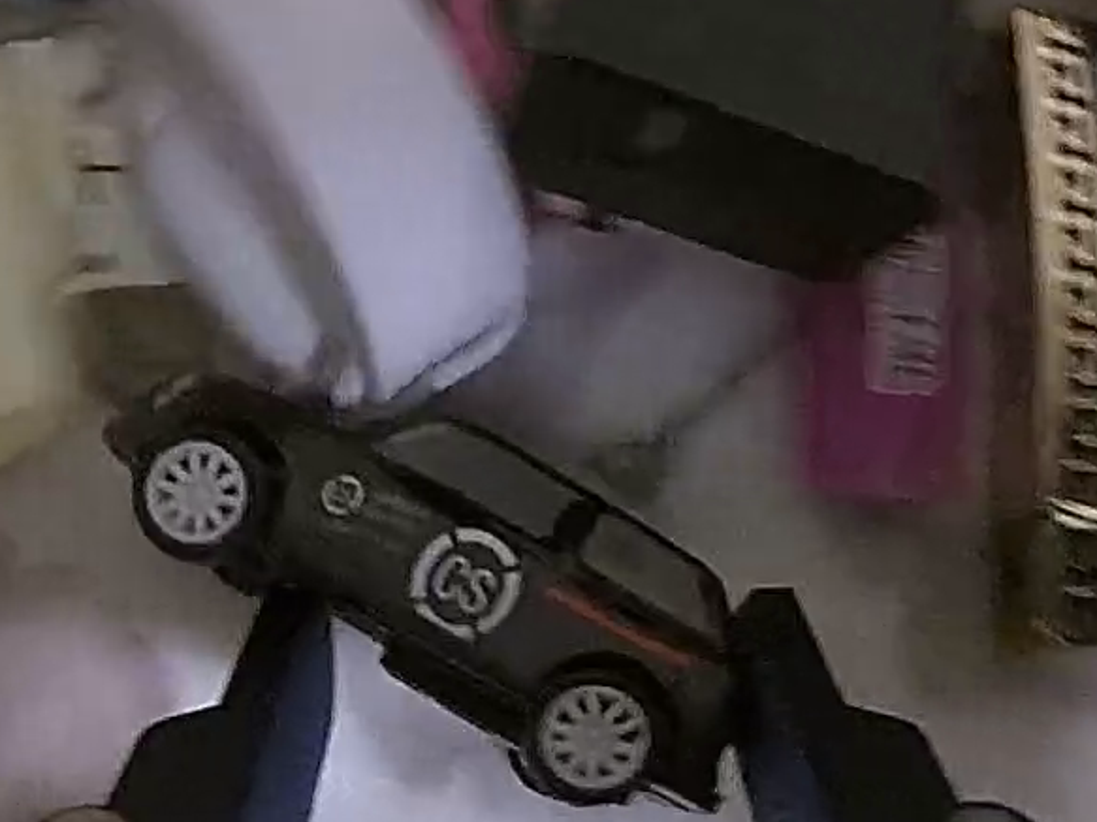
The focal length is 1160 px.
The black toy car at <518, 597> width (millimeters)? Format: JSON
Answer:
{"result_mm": 24}
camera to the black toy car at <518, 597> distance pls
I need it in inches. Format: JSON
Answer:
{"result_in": 4.0}
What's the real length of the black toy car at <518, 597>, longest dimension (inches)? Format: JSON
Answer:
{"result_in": 2.5}
